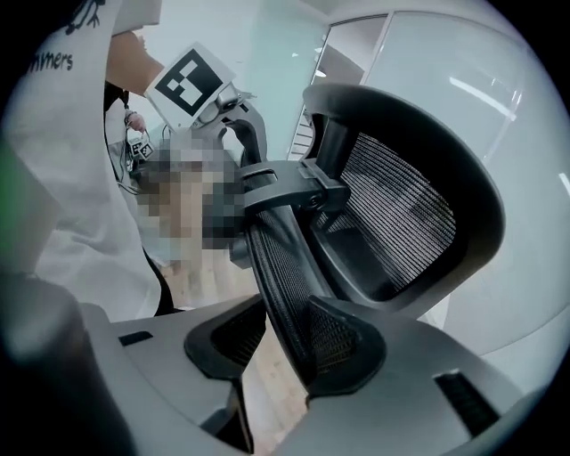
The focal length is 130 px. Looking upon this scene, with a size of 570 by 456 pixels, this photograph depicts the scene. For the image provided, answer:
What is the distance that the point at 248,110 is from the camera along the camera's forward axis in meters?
0.15

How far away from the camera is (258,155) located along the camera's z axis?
7.94 inches

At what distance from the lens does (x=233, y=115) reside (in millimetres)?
141

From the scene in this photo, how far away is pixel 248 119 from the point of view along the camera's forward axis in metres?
0.15

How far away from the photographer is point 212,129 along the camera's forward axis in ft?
0.46

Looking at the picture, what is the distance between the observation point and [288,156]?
1.92 m

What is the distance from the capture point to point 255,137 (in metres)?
0.18

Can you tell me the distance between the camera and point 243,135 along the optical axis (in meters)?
0.19

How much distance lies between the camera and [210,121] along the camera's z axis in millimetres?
129
